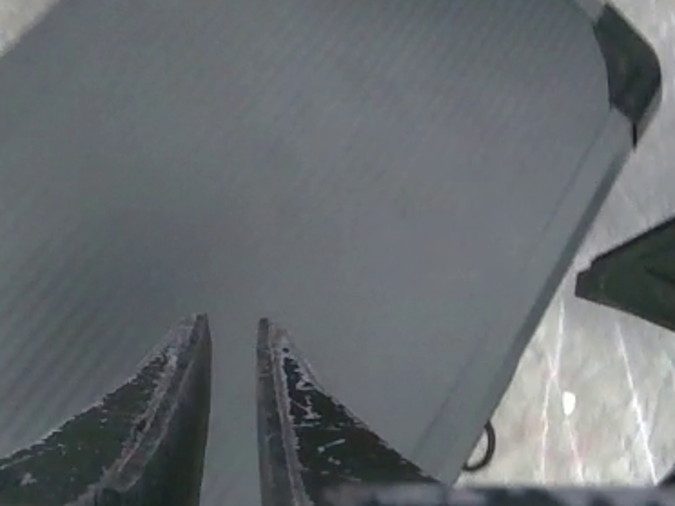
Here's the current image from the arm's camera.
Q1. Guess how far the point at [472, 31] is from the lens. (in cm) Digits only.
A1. 31.7

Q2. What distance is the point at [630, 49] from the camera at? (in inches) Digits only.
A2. 13.6

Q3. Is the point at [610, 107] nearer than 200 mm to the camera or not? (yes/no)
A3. No.

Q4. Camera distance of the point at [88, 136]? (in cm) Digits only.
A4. 24.2

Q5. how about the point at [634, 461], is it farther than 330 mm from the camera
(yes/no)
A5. Yes.

